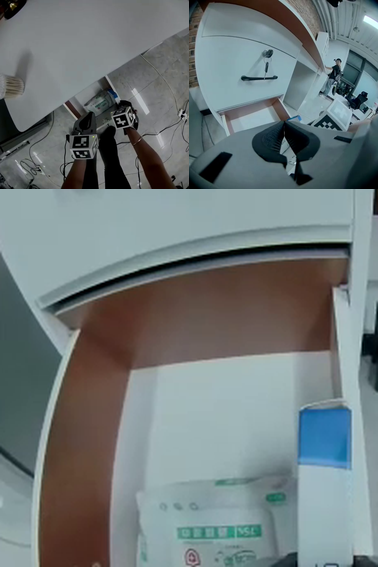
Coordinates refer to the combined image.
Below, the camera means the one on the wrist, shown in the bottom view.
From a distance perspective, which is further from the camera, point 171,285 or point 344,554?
point 171,285

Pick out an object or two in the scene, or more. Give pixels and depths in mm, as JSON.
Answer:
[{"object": "white packet", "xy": [212, 525], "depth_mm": 201}, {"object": "drawer", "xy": [90, 452], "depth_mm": 309}]

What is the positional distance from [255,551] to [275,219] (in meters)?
0.252

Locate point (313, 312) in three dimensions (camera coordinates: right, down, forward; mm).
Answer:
(116, -70, 231)

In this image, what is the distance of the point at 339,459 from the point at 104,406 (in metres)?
0.302

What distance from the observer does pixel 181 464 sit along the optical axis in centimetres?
29.4

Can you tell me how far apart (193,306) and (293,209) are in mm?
131

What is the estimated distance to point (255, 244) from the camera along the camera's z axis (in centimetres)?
17.5

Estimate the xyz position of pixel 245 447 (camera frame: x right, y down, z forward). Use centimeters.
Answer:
(5.9, 7.8, 27.4)

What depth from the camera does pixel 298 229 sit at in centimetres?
15.6

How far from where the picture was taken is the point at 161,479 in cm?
29.5

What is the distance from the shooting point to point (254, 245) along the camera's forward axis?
0.579 ft

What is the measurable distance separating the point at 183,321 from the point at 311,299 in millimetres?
134

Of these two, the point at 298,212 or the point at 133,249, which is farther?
the point at 133,249

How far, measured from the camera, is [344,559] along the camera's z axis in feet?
0.226

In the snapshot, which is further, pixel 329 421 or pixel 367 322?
pixel 367 322

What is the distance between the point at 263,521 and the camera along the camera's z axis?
18.2 cm

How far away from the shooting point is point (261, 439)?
27.1 cm
